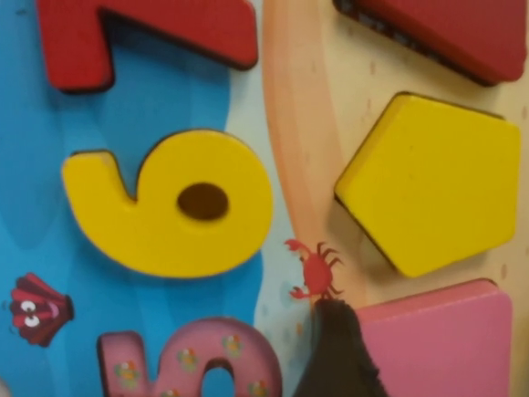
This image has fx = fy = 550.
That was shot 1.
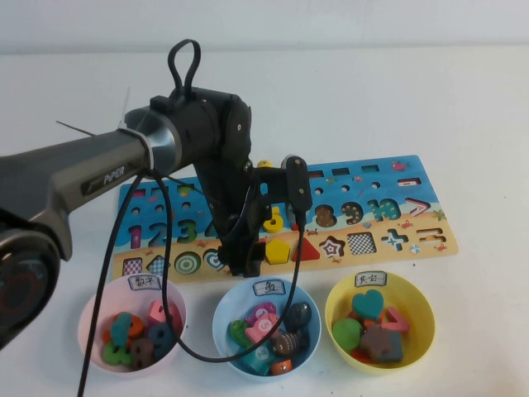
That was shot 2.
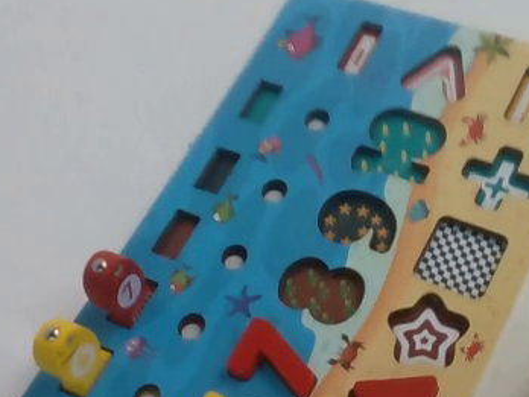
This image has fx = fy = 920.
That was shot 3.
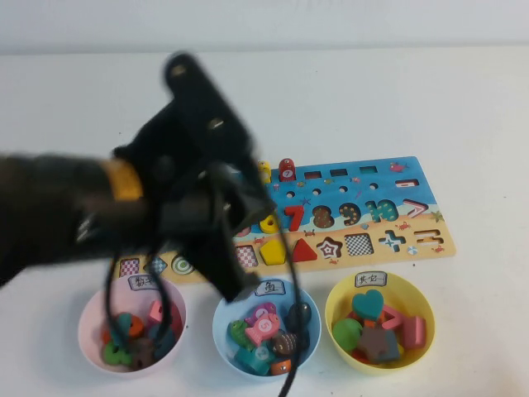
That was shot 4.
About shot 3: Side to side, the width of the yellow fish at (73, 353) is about 24 mm.
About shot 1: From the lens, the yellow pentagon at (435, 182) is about 107 mm away.
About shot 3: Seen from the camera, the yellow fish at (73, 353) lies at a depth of 384 mm.
